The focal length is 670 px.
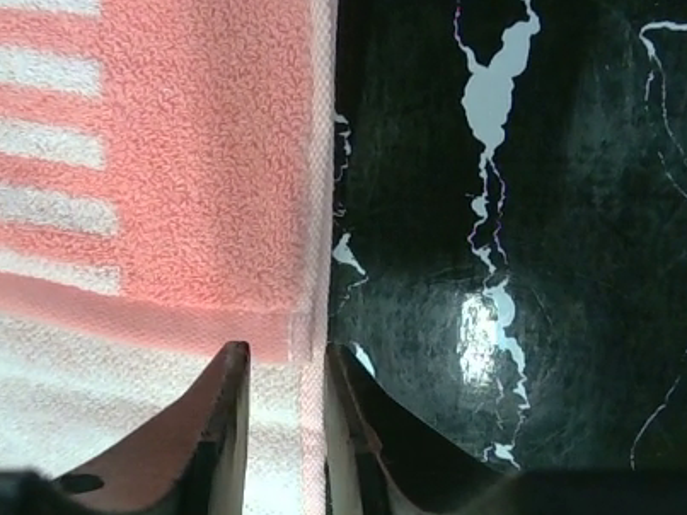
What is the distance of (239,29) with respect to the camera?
0.14 meters

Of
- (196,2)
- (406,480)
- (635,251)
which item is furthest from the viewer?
(635,251)

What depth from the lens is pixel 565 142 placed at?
6.01 inches

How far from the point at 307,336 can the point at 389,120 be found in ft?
0.19

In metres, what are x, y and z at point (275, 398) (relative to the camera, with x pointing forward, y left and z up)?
(0.186, 0.019, -0.040)

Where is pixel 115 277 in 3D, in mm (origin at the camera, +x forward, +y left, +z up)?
(173, 61, -5)

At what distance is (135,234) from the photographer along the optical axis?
0.17 meters

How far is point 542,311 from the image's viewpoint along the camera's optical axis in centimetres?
16.9

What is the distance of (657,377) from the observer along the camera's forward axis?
0.17m

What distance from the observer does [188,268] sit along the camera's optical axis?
0.17 meters

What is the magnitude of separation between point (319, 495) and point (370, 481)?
4.87 inches

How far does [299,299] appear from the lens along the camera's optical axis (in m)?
0.17

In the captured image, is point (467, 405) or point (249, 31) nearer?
point (249, 31)

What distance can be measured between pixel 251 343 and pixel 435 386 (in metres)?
0.05

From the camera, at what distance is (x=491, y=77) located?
150 millimetres

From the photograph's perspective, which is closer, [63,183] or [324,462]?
[63,183]

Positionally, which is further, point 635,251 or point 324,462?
point 324,462

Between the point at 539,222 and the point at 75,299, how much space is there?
12.2 centimetres

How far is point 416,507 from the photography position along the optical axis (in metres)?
0.06

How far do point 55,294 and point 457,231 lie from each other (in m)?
0.11

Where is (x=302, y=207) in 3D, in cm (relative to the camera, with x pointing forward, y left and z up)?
(15.5, 1.0, 1.2)

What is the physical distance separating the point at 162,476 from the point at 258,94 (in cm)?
9.3

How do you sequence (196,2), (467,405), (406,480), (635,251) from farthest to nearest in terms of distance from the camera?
(467,405), (635,251), (196,2), (406,480)
